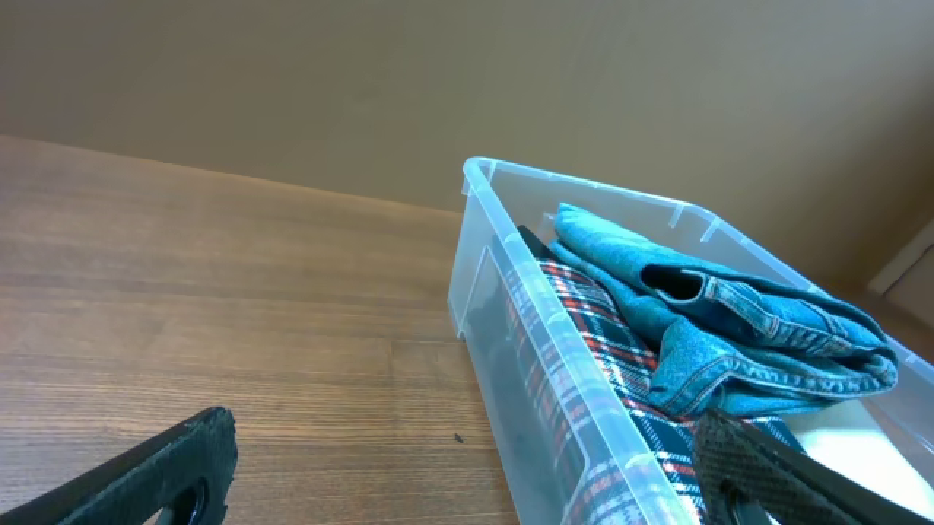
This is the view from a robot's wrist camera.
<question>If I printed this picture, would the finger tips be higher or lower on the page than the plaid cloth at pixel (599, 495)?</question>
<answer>higher</answer>
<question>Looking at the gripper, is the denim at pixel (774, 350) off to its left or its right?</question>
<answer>right</answer>
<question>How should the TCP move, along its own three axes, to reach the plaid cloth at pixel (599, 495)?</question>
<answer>right 0.050m; down 0.083m; forward 0.050m</answer>
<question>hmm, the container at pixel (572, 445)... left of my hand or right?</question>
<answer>right</answer>
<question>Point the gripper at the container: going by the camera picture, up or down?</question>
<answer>down</answer>
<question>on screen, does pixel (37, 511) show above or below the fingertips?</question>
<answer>below</answer>
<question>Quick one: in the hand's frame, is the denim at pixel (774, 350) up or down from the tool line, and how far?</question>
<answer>down 0.094m</answer>
